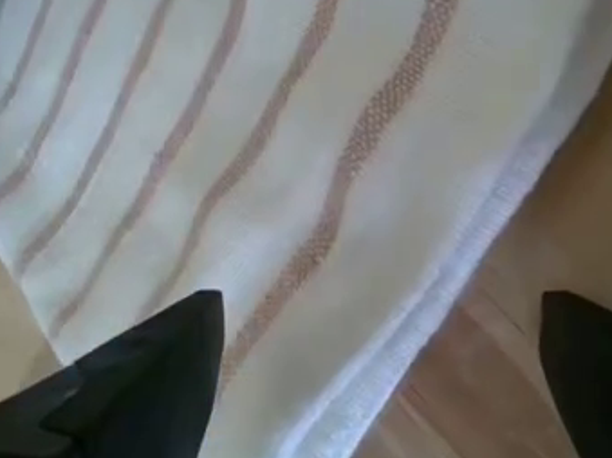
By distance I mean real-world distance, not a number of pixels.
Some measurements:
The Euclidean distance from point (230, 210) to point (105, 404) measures 0.097 meters.
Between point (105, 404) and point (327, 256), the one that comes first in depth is point (105, 404).
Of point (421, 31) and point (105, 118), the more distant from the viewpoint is point (105, 118).
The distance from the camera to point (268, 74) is 0.153 meters.
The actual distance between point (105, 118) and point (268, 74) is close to 0.071 meters.
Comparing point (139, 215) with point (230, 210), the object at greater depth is point (139, 215).
